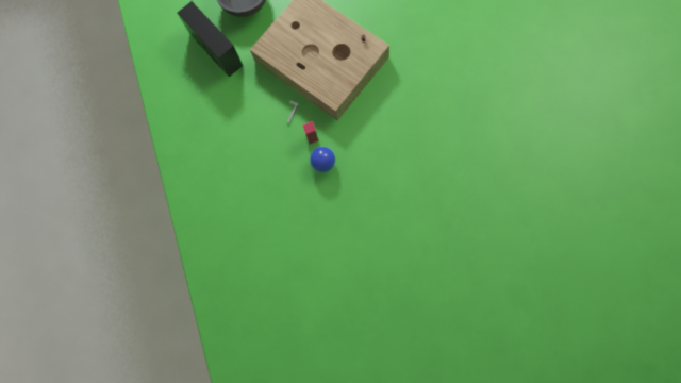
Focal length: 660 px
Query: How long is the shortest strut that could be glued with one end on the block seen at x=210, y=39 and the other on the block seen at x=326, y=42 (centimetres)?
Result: Approximately 2.1 cm.
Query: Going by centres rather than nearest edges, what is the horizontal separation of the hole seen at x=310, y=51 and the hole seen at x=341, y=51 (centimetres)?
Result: Approximately 5.2 cm.
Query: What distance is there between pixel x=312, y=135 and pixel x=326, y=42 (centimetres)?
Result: Approximately 16.5 cm.
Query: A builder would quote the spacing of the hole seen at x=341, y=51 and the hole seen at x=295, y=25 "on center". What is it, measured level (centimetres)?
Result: Approximately 9.4 cm.
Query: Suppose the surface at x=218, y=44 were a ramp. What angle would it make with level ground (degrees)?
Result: Approximately 0 degrees.
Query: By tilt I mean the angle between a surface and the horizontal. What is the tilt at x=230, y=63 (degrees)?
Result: Approximately 90 degrees.
